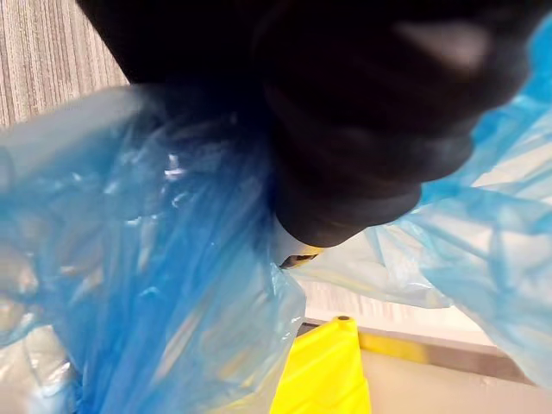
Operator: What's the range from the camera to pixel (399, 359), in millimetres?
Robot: 425
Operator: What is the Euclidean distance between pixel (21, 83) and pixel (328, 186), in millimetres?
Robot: 702
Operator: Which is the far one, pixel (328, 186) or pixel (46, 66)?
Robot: pixel (46, 66)
